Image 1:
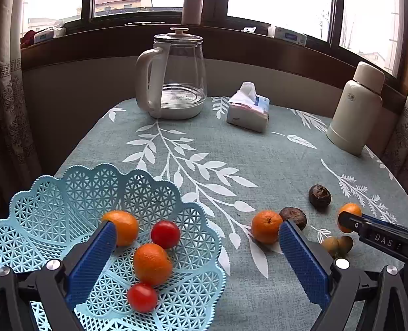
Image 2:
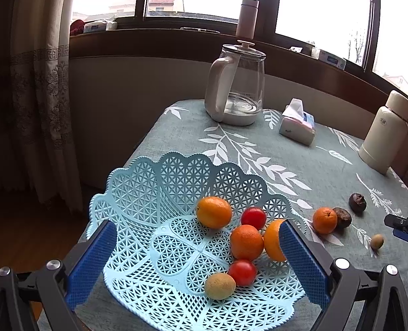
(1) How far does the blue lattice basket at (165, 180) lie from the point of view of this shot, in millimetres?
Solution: 244 mm.
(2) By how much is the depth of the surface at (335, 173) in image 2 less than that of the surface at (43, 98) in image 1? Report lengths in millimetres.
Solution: 266 mm.
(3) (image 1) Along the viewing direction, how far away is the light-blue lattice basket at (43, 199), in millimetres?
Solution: 170 mm.
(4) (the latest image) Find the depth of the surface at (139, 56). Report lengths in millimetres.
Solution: 672 mm.
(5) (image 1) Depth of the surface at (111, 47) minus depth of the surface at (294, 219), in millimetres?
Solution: 341 mm.
